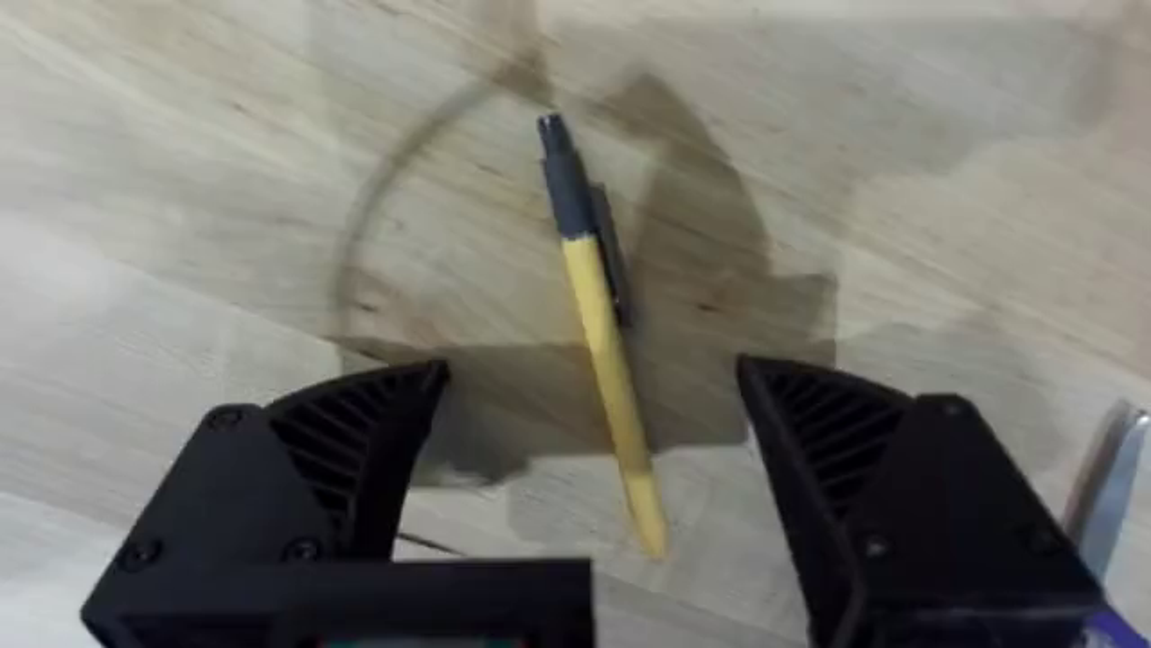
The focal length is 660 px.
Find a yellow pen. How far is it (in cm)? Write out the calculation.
Location: (603, 342)
Endpoints: (559, 116), (660, 555)
Size in the image = sqrt((660 - 559)**2 + (555 - 116)**2) = 450 px
Physical size ~ 14.4 cm
Depth = focal length * physical size / size in the image = 660 * 14.4 / 450 = 21.1 cm
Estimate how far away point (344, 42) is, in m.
0.18
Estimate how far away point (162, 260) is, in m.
0.20
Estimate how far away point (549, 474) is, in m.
0.22
